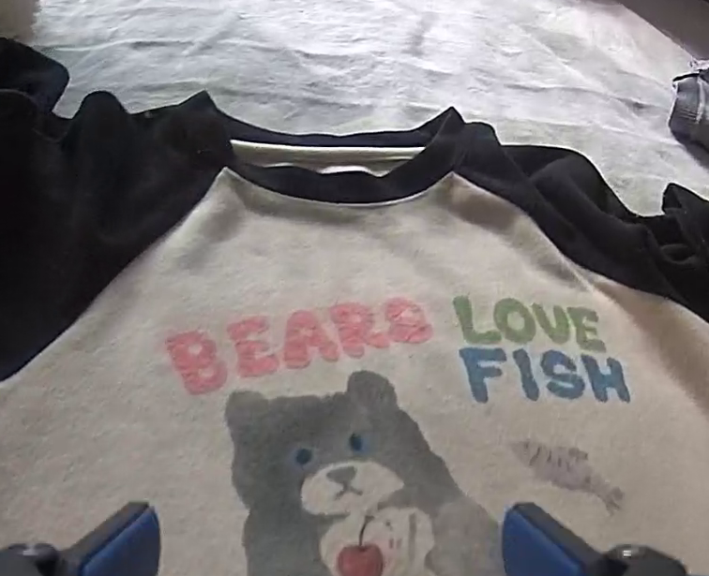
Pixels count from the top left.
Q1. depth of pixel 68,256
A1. Approx. 26.2 centimetres

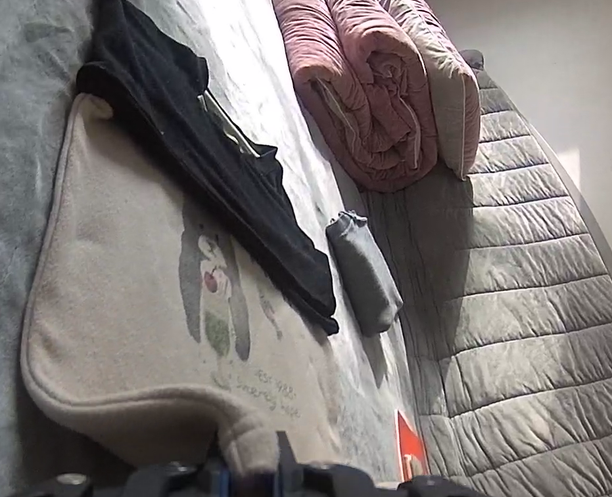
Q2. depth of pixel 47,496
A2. Approx. 7.6 centimetres

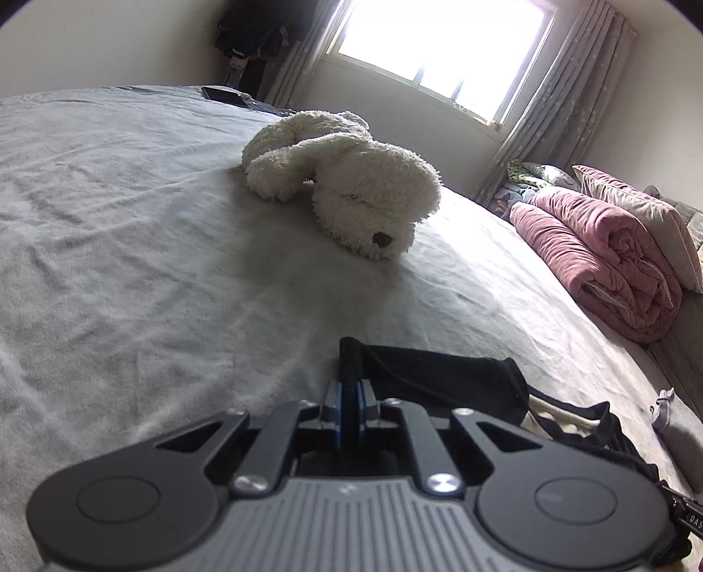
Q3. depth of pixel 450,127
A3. Approx. 198.7 centimetres

